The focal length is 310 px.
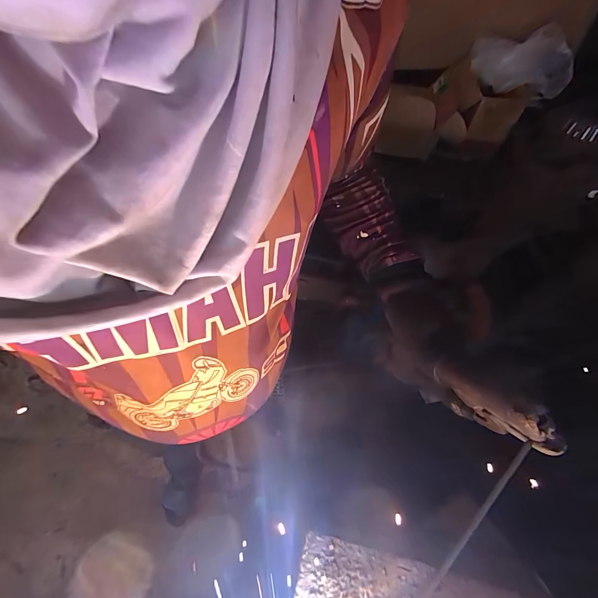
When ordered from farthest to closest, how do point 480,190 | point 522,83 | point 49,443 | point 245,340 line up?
point 49,443 > point 480,190 > point 522,83 > point 245,340

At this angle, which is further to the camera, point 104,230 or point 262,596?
point 262,596

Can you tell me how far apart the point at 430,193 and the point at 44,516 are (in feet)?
5.37

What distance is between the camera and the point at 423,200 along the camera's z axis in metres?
1.08

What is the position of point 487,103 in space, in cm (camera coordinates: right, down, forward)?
(47.6, -49.4, 77.9)

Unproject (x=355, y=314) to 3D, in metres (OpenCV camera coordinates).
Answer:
(0.215, 0.059, 1.184)

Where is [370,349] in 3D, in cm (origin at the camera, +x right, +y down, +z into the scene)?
(27.1, 19.1, 116.7)

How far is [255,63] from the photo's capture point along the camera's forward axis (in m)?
0.14

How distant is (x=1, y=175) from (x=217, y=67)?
0.10 m

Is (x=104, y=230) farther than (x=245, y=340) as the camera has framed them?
No

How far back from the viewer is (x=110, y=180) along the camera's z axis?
14.1 cm

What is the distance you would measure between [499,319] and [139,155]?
37.21 inches

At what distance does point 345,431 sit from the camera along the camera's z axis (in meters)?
1.11

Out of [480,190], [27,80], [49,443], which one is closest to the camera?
[27,80]

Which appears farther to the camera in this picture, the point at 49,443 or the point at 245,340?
the point at 49,443

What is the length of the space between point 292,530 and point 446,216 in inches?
43.51

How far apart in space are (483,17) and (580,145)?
428 millimetres

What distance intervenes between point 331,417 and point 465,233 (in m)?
0.78

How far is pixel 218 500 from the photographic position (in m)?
1.00

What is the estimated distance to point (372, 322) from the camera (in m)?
1.16

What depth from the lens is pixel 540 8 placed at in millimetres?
665

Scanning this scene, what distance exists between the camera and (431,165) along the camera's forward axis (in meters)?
1.02

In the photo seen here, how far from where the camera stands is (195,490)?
101.4 cm
